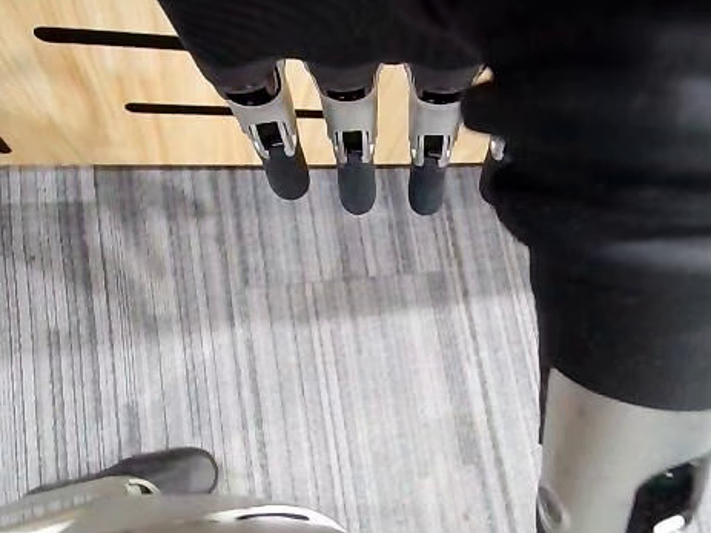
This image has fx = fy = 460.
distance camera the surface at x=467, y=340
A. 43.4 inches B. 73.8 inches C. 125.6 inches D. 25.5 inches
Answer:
D
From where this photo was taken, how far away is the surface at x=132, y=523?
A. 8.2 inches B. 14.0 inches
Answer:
A
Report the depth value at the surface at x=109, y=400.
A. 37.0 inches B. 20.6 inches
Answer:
B
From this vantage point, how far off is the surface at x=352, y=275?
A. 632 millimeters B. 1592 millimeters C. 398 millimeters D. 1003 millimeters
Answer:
A
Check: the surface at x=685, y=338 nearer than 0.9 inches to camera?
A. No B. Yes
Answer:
A
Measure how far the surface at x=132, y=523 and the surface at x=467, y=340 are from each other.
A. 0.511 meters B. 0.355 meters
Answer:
A
